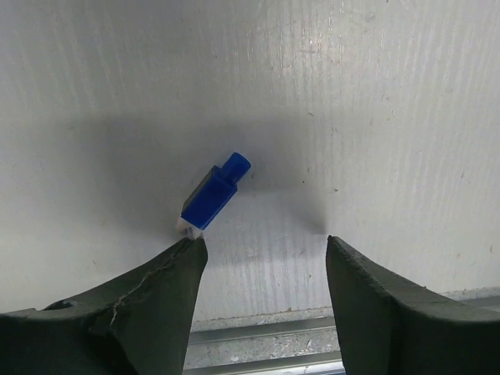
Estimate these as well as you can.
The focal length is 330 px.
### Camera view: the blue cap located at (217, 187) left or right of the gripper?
Left

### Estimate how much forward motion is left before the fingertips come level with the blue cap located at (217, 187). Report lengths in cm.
0.6 cm

